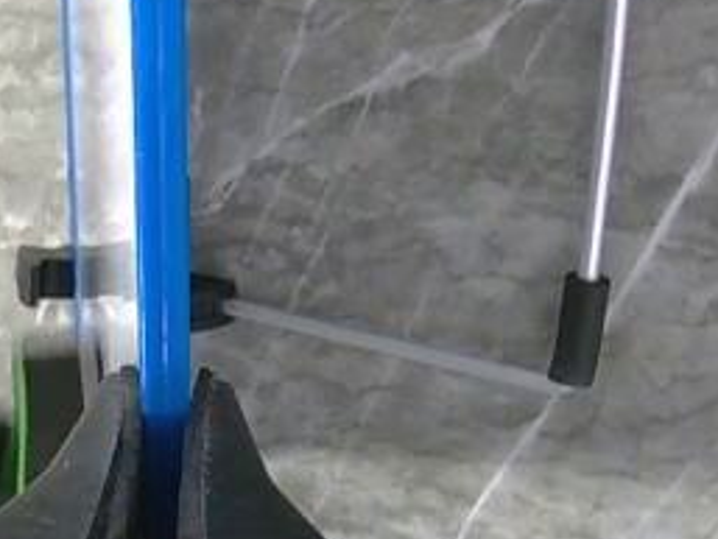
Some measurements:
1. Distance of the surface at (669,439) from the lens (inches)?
10.8 in from the camera.
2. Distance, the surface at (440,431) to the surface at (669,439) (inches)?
Roughly 2.4 in in a straight line.
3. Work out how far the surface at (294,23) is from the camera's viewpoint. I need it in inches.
Its depth is about 11.6 in.
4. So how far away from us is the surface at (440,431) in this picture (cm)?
It's roughly 30.4 cm from the lens.
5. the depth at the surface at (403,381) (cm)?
Somewhere near 30.5 cm.
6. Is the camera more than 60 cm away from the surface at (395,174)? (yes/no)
No
